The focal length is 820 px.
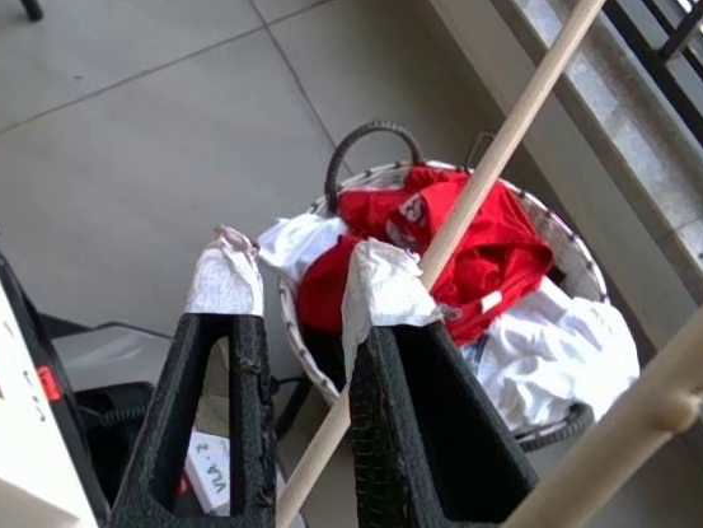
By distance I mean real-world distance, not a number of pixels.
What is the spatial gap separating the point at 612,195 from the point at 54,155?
871mm

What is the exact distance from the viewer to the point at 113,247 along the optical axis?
4.287 ft

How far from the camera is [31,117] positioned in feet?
4.54

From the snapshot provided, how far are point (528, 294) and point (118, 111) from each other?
80.1cm

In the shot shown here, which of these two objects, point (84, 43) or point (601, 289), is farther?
point (84, 43)

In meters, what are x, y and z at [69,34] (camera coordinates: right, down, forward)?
(-0.505, -0.410, 1.445)

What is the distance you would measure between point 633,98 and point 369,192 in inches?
15.77

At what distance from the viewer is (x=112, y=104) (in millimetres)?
1400

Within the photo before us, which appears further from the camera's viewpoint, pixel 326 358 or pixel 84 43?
pixel 84 43

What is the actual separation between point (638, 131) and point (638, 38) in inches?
4.62

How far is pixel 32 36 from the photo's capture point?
1.44 metres

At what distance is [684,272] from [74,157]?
934 millimetres

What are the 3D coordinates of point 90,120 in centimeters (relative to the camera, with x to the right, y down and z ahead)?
(-44.8, -24.7, 138.8)

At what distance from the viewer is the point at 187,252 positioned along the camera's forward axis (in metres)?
1.31

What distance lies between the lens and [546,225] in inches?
40.14

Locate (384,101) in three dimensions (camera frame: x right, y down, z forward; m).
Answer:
(0.050, -0.273, 1.431)

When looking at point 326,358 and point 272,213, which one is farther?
point 272,213

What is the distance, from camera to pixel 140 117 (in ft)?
4.58

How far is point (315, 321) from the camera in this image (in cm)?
97.0

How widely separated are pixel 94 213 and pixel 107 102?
0.685ft

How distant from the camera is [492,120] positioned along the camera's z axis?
1.40 metres
